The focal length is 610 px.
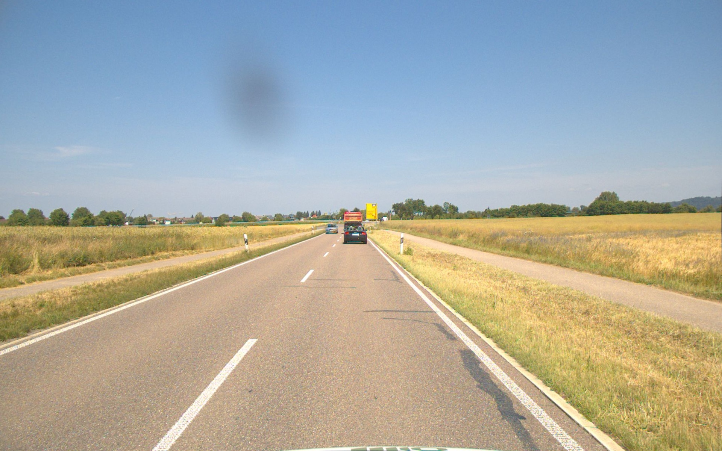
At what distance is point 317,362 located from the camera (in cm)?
666

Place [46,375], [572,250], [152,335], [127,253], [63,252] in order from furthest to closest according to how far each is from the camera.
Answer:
[127,253] > [572,250] > [63,252] > [152,335] > [46,375]

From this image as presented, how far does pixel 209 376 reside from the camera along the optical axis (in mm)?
6125

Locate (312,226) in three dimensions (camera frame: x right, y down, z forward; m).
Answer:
(-6.99, 0.60, 78.40)

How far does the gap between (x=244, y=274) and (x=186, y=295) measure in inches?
212

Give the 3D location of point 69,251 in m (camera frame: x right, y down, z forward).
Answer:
(-11.70, 1.10, 23.85)

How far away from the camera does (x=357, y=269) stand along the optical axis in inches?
787

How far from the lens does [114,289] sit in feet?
42.4

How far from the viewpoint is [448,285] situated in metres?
14.2

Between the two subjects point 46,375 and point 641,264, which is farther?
point 641,264

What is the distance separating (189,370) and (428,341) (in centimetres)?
310

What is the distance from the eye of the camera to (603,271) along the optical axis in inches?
785

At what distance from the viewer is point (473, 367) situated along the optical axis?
657cm

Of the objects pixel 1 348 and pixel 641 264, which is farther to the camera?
pixel 641 264

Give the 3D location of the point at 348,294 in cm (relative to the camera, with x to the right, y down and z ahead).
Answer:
(-41, 148, 1310)

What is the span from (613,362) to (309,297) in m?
7.28

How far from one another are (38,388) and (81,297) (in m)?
6.07

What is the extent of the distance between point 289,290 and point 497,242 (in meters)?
27.0

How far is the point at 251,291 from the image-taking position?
13.6m

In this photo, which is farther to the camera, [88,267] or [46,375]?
[88,267]

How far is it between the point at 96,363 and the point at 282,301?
536cm

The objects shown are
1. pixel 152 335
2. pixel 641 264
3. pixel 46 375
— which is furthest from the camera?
pixel 641 264

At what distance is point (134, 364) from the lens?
259 inches
